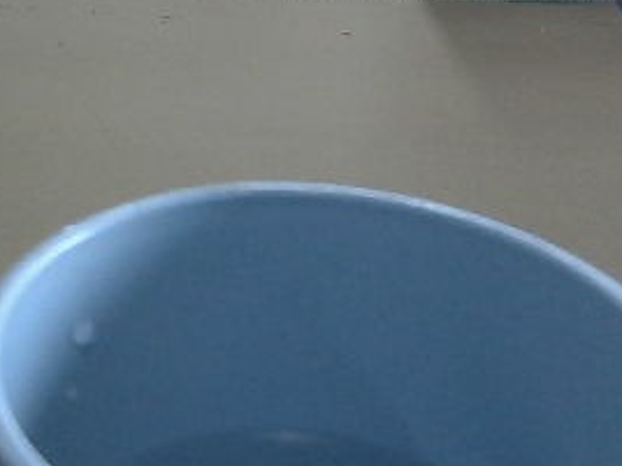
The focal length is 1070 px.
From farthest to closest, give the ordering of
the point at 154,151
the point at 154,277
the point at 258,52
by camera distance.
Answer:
the point at 258,52
the point at 154,151
the point at 154,277

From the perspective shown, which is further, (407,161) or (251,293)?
(407,161)

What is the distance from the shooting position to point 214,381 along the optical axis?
0.156 metres

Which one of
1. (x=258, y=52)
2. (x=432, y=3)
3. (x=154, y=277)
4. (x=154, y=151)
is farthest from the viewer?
(x=432, y=3)

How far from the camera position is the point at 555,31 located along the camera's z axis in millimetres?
623

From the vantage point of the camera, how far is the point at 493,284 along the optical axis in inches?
5.72

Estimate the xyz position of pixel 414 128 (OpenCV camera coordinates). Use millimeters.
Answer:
(45, -46, 470)

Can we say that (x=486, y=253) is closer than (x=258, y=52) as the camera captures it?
Yes

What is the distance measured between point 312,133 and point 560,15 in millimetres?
263

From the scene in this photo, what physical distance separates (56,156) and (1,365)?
309 mm

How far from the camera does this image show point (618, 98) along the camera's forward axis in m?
0.530

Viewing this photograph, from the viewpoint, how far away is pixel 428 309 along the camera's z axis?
0.496ft

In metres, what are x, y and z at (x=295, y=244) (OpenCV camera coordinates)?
(-0.002, 0.002, 0.152)

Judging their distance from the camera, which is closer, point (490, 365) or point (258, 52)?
point (490, 365)

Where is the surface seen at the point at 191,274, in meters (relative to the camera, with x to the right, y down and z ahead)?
(-0.017, 0.006, 0.148)

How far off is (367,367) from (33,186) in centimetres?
25.7

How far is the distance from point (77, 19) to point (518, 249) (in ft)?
1.547

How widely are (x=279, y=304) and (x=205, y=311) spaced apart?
0.011 metres

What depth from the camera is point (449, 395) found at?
0.154 m

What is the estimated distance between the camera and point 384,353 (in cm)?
15.6

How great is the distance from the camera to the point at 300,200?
15.0 centimetres

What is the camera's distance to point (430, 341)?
153 millimetres

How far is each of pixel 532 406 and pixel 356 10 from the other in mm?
510
